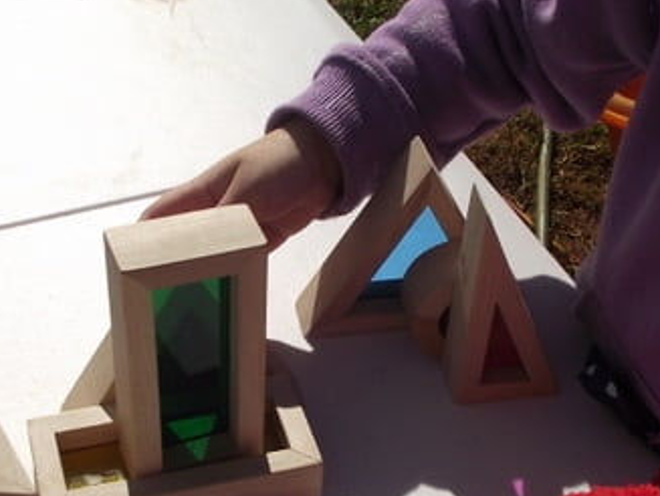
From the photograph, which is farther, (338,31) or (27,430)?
(338,31)

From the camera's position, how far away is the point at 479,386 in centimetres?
80

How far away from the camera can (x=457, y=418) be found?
0.79 meters

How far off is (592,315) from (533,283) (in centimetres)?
6

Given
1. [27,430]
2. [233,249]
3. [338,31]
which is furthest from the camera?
[338,31]

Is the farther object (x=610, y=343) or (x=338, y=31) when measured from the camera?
(x=338, y=31)

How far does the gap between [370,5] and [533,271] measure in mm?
1013

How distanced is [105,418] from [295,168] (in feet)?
0.70

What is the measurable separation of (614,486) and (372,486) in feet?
0.48

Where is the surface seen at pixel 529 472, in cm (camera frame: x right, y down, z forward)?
(12, 13, 76)

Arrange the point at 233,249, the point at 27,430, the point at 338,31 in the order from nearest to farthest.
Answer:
the point at 233,249 < the point at 27,430 < the point at 338,31

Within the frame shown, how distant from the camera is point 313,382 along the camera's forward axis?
799 mm

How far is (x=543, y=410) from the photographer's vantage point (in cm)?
81

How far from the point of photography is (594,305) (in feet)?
2.79

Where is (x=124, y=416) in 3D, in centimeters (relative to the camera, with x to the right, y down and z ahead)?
(-11, 9, 68)

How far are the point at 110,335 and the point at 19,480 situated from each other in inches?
3.5

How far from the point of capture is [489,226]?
734 mm

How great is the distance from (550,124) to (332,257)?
20cm

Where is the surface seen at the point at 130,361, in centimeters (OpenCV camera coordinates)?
(-10, 6, 63)

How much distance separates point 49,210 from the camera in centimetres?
88

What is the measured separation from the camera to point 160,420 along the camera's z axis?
680mm

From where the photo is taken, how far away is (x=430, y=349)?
826 mm
